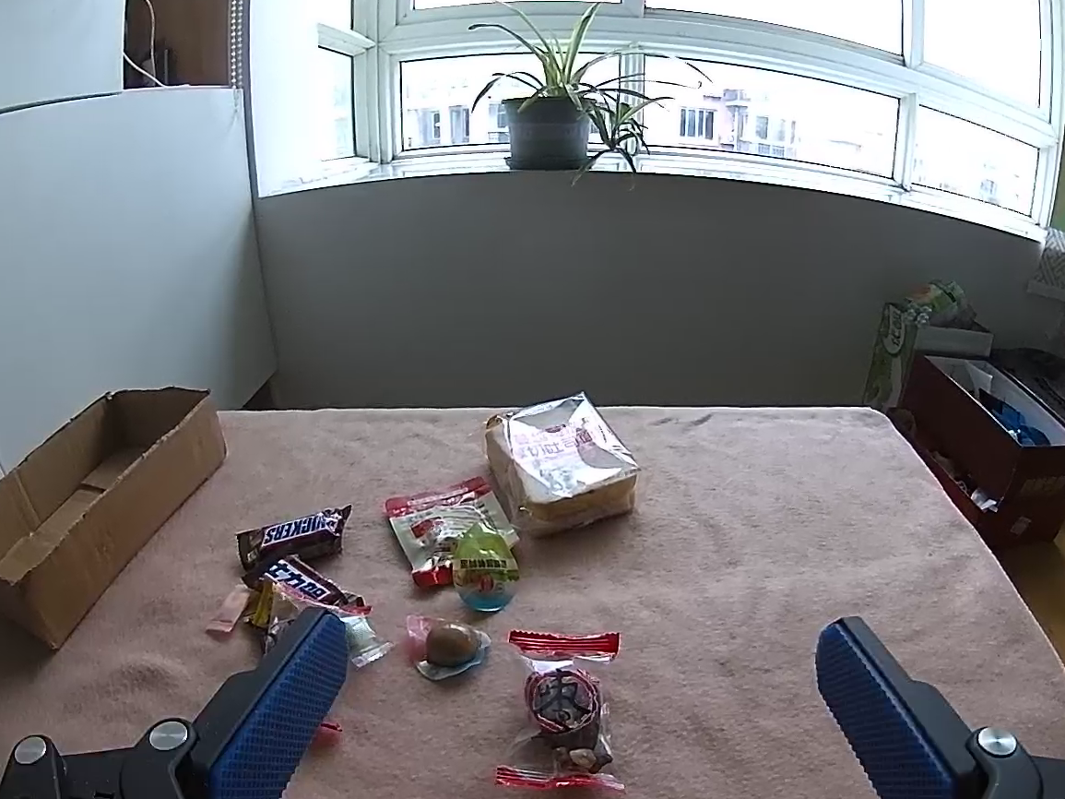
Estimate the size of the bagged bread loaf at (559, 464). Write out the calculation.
Real span ≈ 9.6 cm
Endpoints: (495, 481), (625, 448)
Span in the image = √((625 − 495)² + (481 − 448)²) = 134 px
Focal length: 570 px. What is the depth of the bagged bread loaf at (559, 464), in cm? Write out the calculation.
Depth = focal length × real span ÷ span in the image = 570 × 9.6 ÷ 134 = 40.8 cm
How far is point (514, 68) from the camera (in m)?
1.348
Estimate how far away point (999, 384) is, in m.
0.787
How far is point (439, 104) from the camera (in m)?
1.396
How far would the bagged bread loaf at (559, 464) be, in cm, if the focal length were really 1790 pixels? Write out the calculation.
Depth = focal length × real span ÷ span in the image = 1790 × 9.6 ÷ 134 = 128.2 cm
